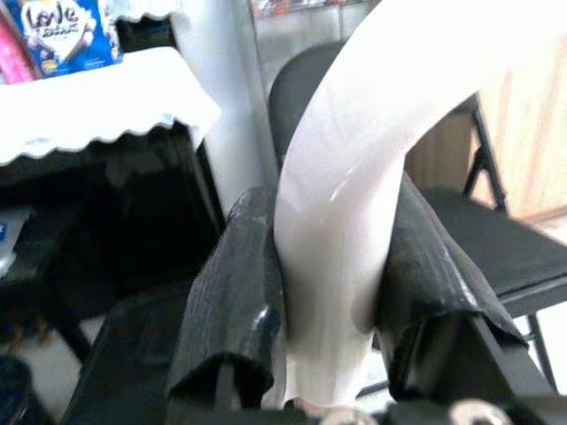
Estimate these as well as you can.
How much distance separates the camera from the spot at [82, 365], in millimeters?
787 millimeters
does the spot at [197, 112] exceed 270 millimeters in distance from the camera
Yes
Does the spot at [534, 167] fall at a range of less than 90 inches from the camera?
Yes
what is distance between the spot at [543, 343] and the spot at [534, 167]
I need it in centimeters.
62.8 centimeters
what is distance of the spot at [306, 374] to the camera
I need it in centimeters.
8.0 centimeters
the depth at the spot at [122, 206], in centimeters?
92.0 centimeters
